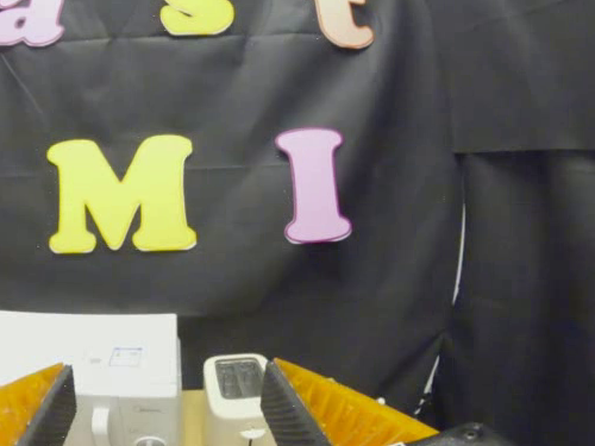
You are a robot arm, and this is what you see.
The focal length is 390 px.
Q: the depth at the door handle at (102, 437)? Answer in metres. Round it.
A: 0.37
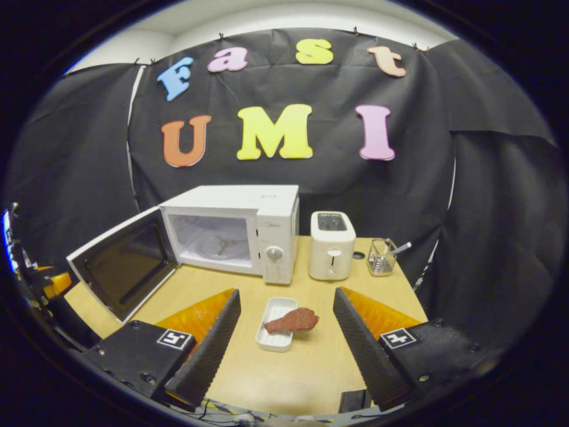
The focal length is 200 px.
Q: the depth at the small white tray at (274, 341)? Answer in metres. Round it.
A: 0.31
